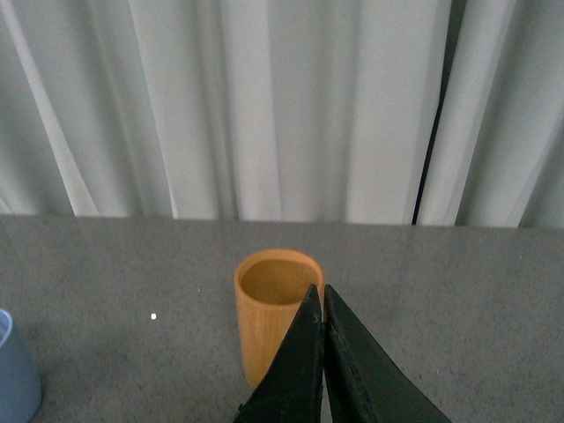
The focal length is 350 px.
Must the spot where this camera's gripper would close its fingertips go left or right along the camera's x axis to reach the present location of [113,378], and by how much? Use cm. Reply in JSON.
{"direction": "left", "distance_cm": 19.1}

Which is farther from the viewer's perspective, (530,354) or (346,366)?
(530,354)

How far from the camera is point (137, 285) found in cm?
50.4

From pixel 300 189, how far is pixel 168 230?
9.64 inches

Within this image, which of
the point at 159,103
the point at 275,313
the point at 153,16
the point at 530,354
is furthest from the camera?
the point at 159,103

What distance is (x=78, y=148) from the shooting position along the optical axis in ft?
1.943

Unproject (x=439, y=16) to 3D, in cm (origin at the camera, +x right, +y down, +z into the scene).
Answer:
(20.3, -25.8, 45.0)

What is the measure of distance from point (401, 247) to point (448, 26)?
1.086 ft

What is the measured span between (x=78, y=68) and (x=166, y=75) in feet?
0.463

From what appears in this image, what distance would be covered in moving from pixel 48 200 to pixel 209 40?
0.468m

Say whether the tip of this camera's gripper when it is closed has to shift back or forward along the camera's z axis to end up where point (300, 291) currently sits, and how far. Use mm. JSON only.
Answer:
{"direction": "forward", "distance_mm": 257}

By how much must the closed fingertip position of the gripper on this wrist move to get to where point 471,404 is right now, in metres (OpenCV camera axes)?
(0.181, 0.165, 0.245)

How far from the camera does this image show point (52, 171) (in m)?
0.654

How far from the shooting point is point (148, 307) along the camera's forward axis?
46.6 centimetres

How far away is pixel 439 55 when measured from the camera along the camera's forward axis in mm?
477

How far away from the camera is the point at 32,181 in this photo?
673 mm

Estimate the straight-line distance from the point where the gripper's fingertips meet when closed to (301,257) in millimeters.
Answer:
241

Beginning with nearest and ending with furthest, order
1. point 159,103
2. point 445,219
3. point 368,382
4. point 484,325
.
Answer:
point 368,382
point 484,325
point 159,103
point 445,219

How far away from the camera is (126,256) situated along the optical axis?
0.565m

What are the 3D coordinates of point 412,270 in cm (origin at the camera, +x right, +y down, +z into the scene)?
(19.5, 8.2, 52.3)

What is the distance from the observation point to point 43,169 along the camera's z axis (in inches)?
26.06

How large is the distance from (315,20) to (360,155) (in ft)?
0.683

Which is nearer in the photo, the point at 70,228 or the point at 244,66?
the point at 244,66

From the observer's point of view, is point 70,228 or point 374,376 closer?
point 374,376

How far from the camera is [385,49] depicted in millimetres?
477

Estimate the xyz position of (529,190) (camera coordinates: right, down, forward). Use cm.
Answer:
(40.9, -4.2, 57.6)

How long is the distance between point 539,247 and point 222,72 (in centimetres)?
58.2
